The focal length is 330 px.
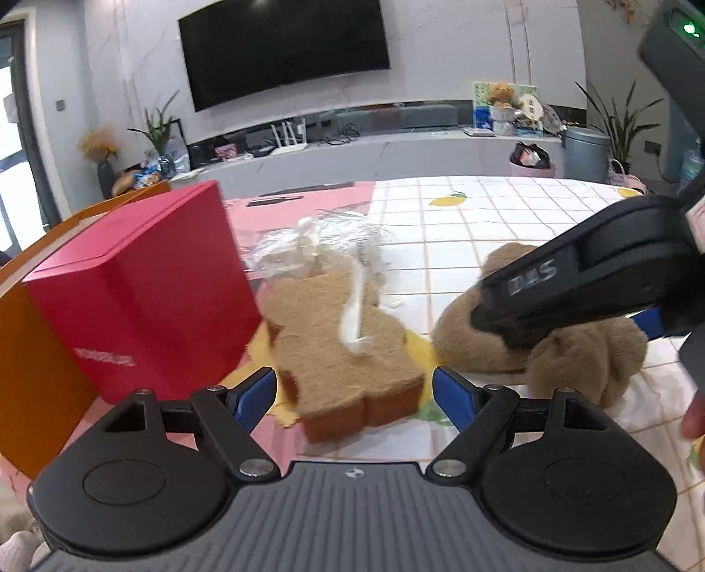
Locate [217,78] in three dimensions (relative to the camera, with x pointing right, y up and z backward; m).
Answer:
(-0.788, 1.264, -1.495)

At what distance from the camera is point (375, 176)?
1598 millimetres

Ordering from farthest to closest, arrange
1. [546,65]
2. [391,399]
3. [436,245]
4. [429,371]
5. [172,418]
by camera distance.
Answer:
[546,65], [436,245], [429,371], [391,399], [172,418]

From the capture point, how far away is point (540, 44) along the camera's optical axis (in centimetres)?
118.5

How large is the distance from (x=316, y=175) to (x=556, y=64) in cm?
154.1

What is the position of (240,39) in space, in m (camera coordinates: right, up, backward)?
(-0.626, 1.422, -1.345)

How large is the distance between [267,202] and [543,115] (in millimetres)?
1682

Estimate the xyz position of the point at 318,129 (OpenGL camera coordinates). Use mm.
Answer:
(-198, 955, -1724)

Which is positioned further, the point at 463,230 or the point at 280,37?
the point at 280,37

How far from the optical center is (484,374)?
0.602 ft

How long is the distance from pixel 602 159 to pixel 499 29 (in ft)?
2.891

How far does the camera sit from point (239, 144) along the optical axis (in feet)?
6.045

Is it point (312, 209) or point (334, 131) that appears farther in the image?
point (334, 131)

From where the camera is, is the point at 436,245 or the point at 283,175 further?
the point at 283,175

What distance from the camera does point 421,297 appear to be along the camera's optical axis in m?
0.259

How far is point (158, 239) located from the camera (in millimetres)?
149

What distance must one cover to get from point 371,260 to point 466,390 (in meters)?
0.177

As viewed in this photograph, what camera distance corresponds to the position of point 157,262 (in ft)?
0.489

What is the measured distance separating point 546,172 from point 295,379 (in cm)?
136.2

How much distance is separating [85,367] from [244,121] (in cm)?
197.2

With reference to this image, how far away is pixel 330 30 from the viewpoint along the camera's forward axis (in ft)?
4.226

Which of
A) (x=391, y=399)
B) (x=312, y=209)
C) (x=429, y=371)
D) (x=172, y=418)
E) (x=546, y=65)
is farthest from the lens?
(x=546, y=65)

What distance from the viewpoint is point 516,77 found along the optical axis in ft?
4.420
